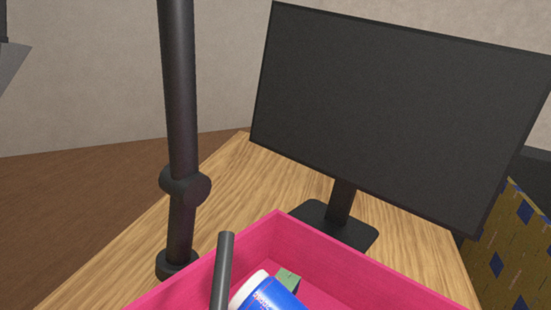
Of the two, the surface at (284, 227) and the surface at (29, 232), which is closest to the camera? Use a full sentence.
Weighing the surface at (284, 227) against the surface at (29, 232) for camera distance, the nearer is the surface at (284, 227).
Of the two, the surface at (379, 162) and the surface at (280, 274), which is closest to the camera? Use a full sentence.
Weighing the surface at (379, 162) against the surface at (280, 274) for camera distance, the nearer is the surface at (280, 274).
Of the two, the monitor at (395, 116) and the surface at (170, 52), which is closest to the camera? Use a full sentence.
Weighing the monitor at (395, 116) against the surface at (170, 52) for camera distance, the nearer is the surface at (170, 52).
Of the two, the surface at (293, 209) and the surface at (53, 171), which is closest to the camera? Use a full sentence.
Weighing the surface at (293, 209) against the surface at (53, 171) for camera distance, the nearer is the surface at (293, 209).
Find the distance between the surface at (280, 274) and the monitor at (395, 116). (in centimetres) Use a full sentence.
As the crow flies, the surface at (280, 274) to the monitor at (395, 116) is 41.0 centimeters.
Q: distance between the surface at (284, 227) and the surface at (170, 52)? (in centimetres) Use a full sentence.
The actual distance between the surface at (284, 227) and the surface at (170, 52) is close to 41.0 centimeters.
